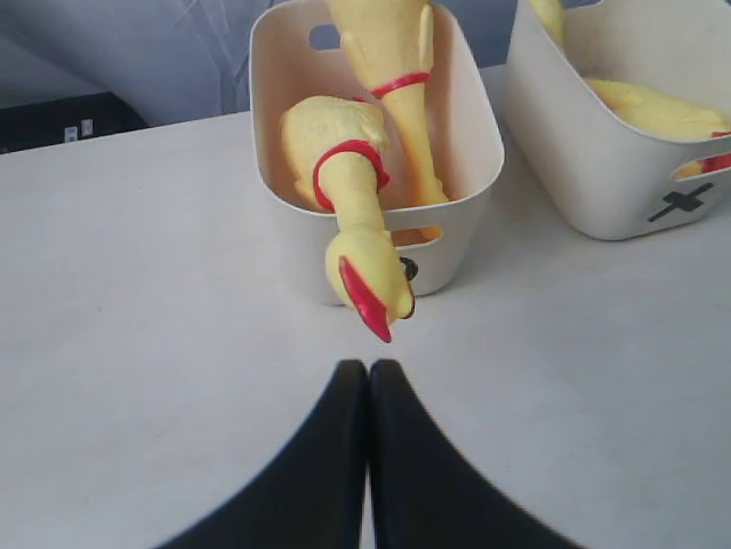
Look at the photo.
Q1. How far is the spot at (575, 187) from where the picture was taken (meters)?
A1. About 0.504 m

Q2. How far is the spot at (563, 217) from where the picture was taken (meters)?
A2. About 0.554 m

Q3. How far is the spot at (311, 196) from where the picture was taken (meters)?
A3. About 0.401 m

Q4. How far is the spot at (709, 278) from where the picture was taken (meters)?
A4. About 0.518 m

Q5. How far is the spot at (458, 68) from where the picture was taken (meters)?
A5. About 0.489 m

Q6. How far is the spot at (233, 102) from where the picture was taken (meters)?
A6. About 0.816 m

